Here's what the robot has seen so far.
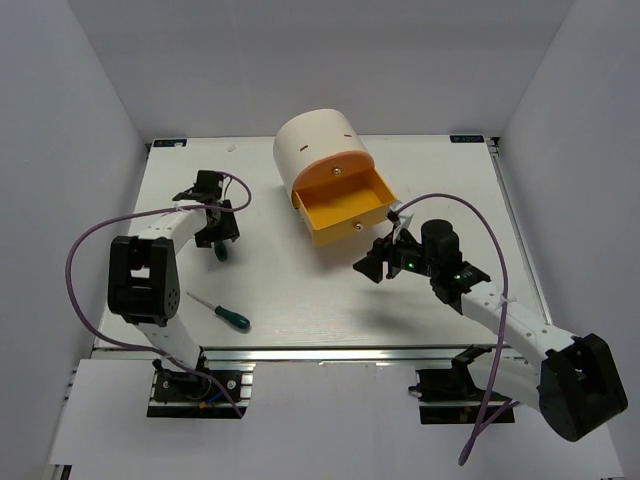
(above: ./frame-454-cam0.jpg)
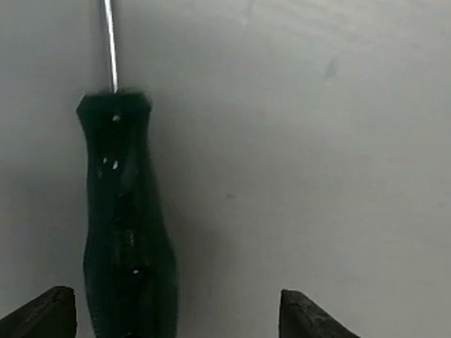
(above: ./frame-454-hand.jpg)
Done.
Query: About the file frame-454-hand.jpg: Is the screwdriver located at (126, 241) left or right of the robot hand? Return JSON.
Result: {"result": "left"}
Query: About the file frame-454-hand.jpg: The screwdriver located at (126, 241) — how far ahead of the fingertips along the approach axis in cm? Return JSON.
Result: {"result_cm": 2.2}
